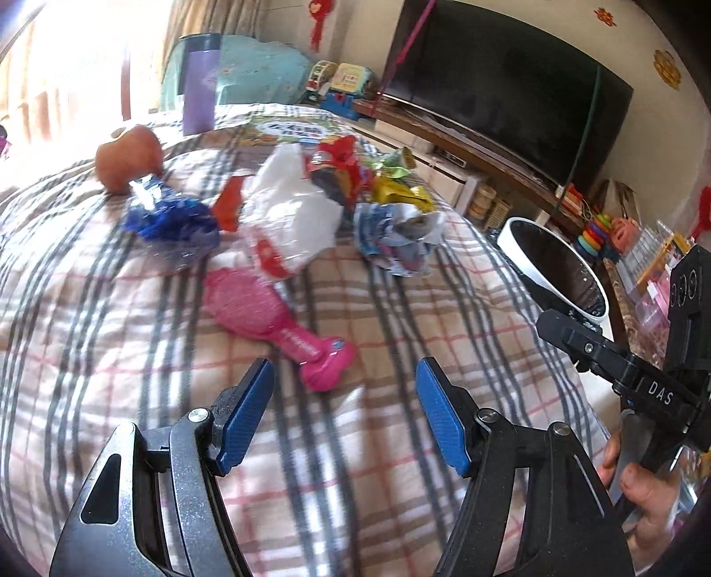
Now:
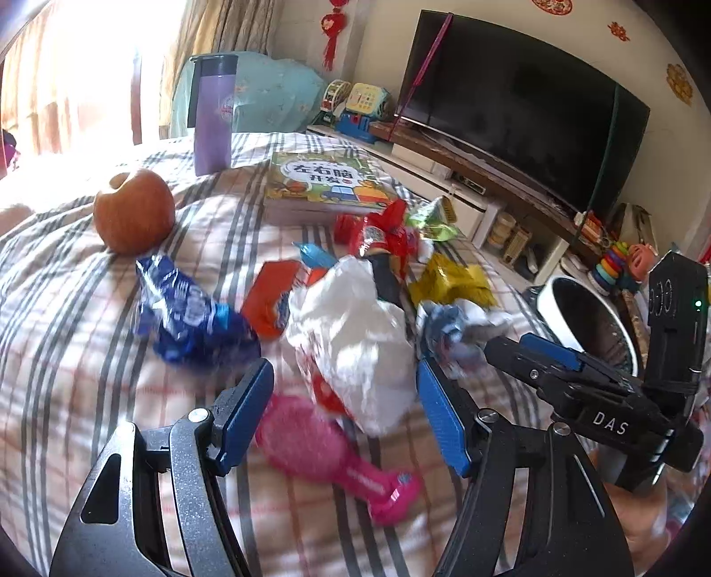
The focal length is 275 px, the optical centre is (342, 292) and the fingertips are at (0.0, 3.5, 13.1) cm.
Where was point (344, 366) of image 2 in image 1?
[275, 215]
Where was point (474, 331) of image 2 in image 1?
[406, 223]
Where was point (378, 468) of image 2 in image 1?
[315, 335]
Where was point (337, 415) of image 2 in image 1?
[277, 280]
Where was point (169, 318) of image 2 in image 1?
[152, 204]
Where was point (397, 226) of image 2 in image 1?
[348, 155]
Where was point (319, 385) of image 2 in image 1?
[262, 250]
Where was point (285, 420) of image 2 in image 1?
[231, 287]
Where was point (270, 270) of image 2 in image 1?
[235, 182]
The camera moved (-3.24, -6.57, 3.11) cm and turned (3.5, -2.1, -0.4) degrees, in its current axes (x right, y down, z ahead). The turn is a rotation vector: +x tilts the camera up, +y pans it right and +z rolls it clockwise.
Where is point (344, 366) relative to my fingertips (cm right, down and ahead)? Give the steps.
Same point in image 1: (275, 215)
Lens distortion: small
With the camera's turn undone = (275, 215) rotated by (-3.5, 2.1, 0.4) degrees = (287, 233)
Parallax in y = 233 - 366 = -133 px
Pixels from centre = 233 - 292 = -59 px
Depth = (focal length * move down - pixels from centre * move ahead) / parallax = (275 * (-6.57) - (-59) * 3.11) / (-133) = (-1806.75 - (-183.49)) / (-133) = -1623.26 / (-133) = 12.2 cm
Right of the camera = (x - centre x) * depth / focal length = (344 - 342) * 12.2 / 275 = 0.1 cm
Down from the camera = (y - centre y) * depth / focal length = (366 - 292) * 12.2 / 275 = 3.3 cm
Offset = (right, down, depth) - fingertips = (0.1, 3.3, 12.2) - (0.0, 3.5, 13.1) = (0.1, -0.2, -0.9) cm
If I closed now, would that point be between the fingertips? yes
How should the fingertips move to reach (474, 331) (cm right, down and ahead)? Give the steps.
Same point in image 1: (406, 223)
Lens distortion: too large to triangulate
Depth by eye ≈ 16.7 cm
Right of the camera ≈ 8.8 cm
Down from the camera ≈ 2.6 cm
Offset = (right, down, depth) - fingertips = (8.8, 2.6, 16.7) - (0.0, 3.5, 13.1) = (8.8, -0.9, 3.6) cm
If I closed now, would that point be between the fingertips? no
